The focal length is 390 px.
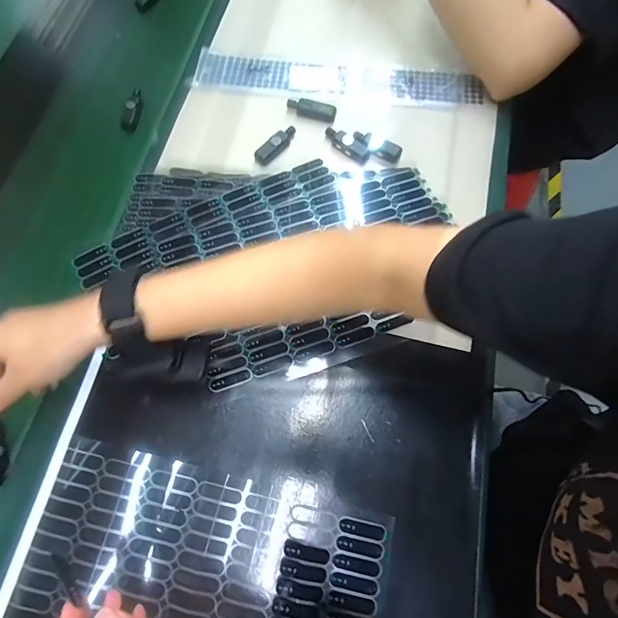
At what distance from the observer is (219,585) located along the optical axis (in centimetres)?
29.5

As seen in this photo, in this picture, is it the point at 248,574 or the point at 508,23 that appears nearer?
the point at 248,574

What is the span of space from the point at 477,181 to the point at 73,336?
1.462ft

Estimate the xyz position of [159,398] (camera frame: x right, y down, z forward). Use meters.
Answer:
(-0.137, 0.082, 0.346)

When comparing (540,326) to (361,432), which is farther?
(361,432)

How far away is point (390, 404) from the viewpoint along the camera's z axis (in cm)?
36.2

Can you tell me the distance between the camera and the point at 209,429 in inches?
13.40

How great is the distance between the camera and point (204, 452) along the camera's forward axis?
1.093 feet

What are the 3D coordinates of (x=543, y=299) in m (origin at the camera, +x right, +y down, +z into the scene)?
(0.112, -0.004, 0.193)

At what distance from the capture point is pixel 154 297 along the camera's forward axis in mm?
257

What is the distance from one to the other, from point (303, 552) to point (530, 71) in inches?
21.11

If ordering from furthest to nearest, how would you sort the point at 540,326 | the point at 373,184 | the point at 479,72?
the point at 479,72 → the point at 373,184 → the point at 540,326

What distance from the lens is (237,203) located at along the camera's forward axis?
42.1cm

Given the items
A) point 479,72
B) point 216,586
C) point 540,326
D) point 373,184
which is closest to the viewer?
point 540,326

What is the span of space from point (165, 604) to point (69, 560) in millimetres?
84

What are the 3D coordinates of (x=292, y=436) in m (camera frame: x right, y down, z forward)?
(-0.015, 0.115, 0.343)

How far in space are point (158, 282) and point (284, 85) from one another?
1.178ft

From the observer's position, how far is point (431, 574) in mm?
309

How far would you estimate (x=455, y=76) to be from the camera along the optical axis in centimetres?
50.7

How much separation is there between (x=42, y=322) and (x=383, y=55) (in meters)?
0.509

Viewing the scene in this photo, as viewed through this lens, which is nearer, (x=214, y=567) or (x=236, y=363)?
(x=214, y=567)

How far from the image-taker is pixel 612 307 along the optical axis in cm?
17.1

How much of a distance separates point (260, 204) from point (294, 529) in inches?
12.42
